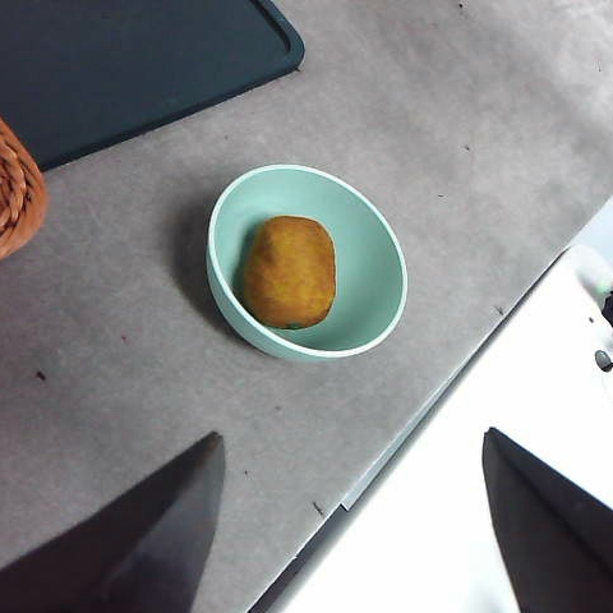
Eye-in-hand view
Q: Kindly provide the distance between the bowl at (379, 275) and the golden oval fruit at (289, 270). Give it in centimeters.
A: 6.6 cm
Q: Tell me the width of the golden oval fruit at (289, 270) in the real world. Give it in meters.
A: 0.054 m
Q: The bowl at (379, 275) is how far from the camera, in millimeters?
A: 365 mm
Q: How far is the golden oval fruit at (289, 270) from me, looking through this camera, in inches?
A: 12.8 in
